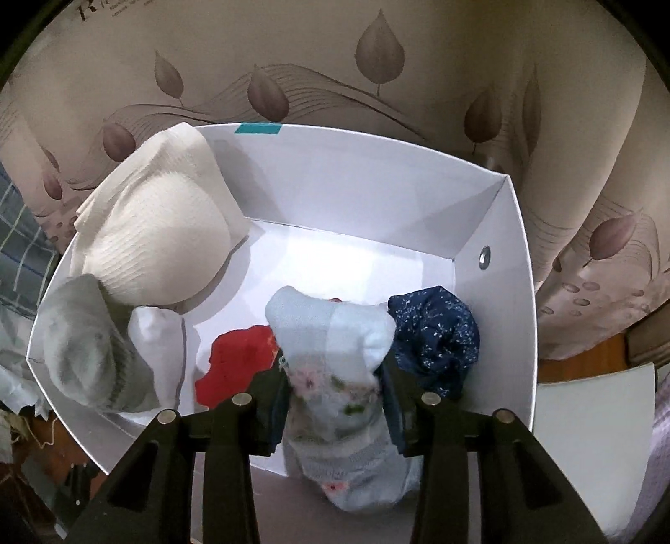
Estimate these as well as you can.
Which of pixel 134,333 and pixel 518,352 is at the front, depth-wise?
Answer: Pixel 518,352 sits closer.
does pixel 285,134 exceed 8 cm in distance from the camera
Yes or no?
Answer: yes
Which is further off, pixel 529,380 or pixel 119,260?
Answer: It would be pixel 119,260.
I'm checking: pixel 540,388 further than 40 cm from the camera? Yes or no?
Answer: no
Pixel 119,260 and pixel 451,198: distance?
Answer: roughly 23.1 cm
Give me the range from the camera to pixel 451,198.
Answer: Looks like 16.9 cm.
